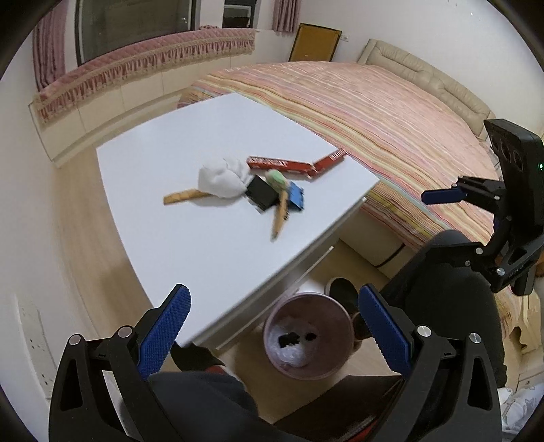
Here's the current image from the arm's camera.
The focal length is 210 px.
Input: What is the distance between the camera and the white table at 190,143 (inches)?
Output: It's 11in away.
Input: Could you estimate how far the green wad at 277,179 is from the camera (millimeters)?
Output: It's 234mm away.
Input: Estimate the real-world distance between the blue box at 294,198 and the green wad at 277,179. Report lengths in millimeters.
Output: roughly 30mm
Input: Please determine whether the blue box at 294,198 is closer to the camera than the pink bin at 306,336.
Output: yes
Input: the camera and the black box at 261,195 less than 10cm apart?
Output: no
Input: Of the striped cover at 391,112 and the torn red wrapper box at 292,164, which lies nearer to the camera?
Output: The torn red wrapper box is nearer.
